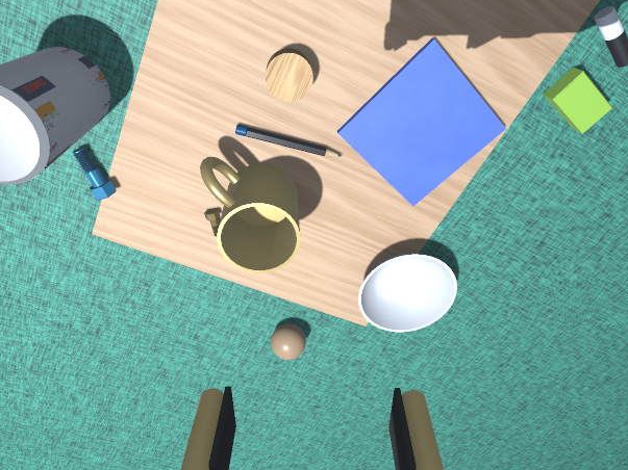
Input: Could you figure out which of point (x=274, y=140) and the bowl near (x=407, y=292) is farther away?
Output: I'd go with the bowl near (x=407, y=292).
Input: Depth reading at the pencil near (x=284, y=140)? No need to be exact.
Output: It's roughly 39cm from the lens.
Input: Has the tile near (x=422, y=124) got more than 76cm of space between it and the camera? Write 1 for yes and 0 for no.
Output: 0
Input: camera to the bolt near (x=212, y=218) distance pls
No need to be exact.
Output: 42cm, roughly.
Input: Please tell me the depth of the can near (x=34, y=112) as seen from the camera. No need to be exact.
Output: Looks like 26cm.
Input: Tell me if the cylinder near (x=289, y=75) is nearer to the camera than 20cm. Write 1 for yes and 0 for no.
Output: 0
